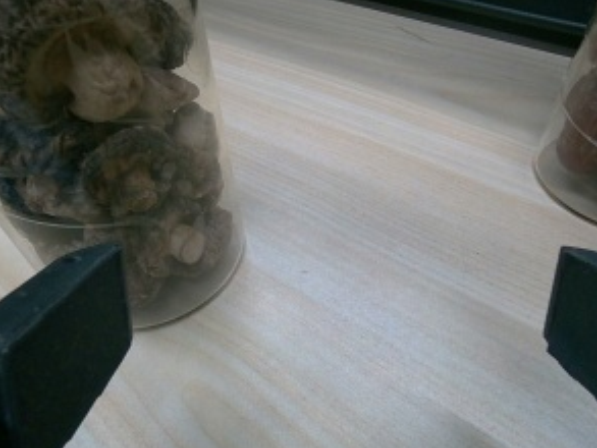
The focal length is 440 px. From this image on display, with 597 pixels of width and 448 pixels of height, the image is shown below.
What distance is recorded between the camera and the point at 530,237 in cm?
15.2

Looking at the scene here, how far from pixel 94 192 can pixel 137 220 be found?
0.042 ft

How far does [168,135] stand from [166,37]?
0.83 inches

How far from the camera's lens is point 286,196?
17.2cm

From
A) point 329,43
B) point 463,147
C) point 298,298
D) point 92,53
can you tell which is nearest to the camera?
point 92,53

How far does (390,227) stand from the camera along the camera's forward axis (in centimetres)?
15.9

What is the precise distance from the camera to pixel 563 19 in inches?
9.61

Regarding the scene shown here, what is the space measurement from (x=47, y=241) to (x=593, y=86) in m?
0.16

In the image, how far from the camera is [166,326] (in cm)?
13.5

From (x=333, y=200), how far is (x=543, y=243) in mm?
74

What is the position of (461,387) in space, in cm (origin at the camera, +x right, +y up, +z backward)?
(4.3, -4.4, -11.7)

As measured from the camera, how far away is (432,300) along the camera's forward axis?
13.6 centimetres

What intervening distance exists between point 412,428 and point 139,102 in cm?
10.1

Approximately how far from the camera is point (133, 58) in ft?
0.29

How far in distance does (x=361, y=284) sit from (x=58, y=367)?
0.10 m

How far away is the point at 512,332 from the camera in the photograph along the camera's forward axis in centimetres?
12.8

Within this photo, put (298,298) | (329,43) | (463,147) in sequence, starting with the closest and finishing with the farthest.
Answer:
(298,298) < (463,147) < (329,43)

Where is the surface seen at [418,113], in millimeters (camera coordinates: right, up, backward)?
(56, 52, -208)

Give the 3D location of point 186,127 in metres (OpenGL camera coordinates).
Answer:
(-0.027, 0.023, -0.105)

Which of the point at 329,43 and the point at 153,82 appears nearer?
the point at 153,82

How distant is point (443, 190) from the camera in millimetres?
171

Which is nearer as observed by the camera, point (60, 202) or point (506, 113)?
point (60, 202)

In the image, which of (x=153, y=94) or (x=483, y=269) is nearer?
(x=153, y=94)
